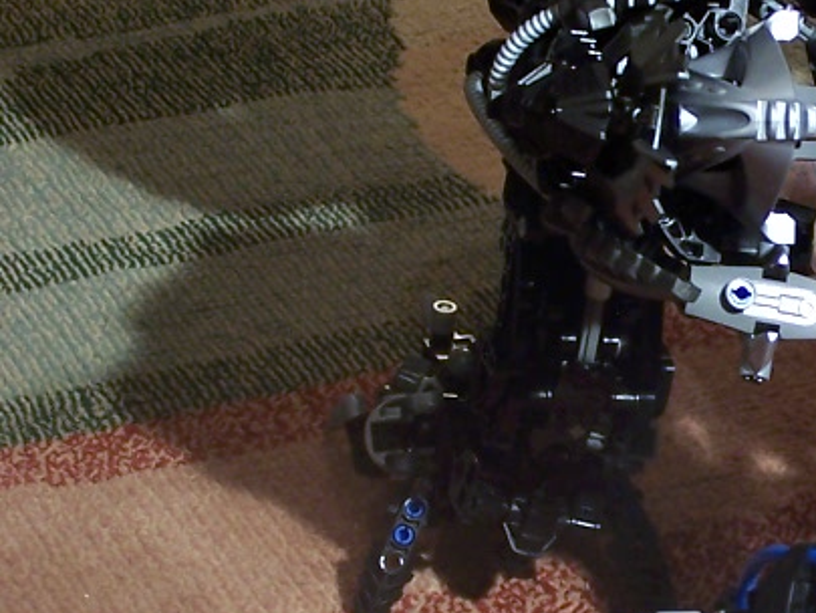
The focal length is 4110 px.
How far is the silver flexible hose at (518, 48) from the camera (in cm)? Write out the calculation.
Edges: (556, 3), (486, 88)
Physical span ≈ 2.6 cm
Span in the image = √((556 − 486)² + (88 − 3)²) = 110 px
Depth = focal length × physical span ÷ span in the image = 4110 × 2.6 ÷ 110 = 97.1 cm
